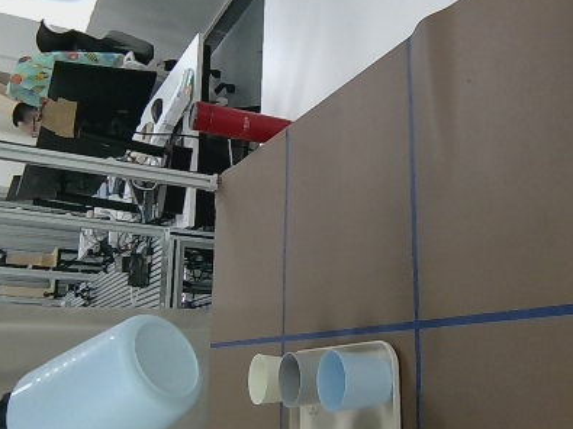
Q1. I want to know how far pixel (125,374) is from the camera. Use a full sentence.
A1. Pixel (125,374) is at a depth of 38.8 cm.

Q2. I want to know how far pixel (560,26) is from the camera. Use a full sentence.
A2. Pixel (560,26) is at a depth of 67.0 cm.

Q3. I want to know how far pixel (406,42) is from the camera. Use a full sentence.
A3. Pixel (406,42) is at a depth of 93.3 cm.

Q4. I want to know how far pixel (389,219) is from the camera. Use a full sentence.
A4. Pixel (389,219) is at a depth of 91.9 cm.

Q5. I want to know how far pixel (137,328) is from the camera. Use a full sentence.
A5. Pixel (137,328) is at a depth of 40.5 cm.

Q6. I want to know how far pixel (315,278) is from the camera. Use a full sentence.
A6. Pixel (315,278) is at a depth of 110.5 cm.

